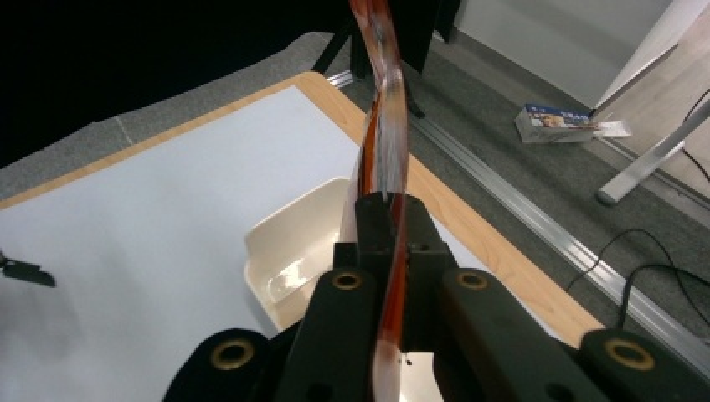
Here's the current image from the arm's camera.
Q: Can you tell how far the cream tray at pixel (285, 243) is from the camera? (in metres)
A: 0.386 metres
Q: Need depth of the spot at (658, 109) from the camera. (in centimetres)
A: 156.9 centimetres
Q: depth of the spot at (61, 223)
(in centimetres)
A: 43.3 centimetres
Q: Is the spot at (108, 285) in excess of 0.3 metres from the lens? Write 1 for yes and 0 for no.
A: 1
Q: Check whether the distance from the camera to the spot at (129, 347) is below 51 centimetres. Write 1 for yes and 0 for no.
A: 1
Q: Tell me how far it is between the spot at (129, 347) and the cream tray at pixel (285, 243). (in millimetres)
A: 183 millimetres
